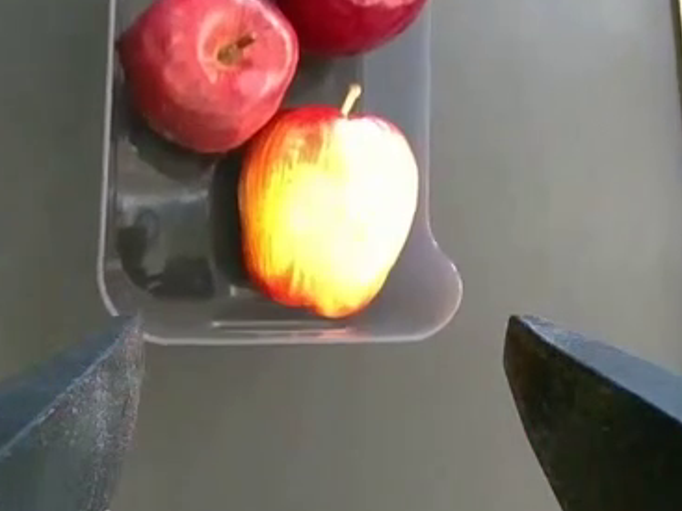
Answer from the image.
Which has the larger distance to the camera, the point at (x=129, y=112) or the point at (x=300, y=125)?
The point at (x=129, y=112).
What's the depth of the point at (x=376, y=173) in this frame?
24.0 cm.
How far back from the lens is the point at (x=446, y=359)?
34.6 cm.
When you look at this photo, can you tell me which of the two, the point at (x=188, y=104) or the point at (x=348, y=491), is positioned farther away from the camera that took it?
The point at (x=348, y=491).
Determine the distance from the point at (x=446, y=359) to the point at (x=669, y=175).
19.6 cm.
Along the viewing direction, how far away is the point at (x=669, y=175)?
40.7 cm.
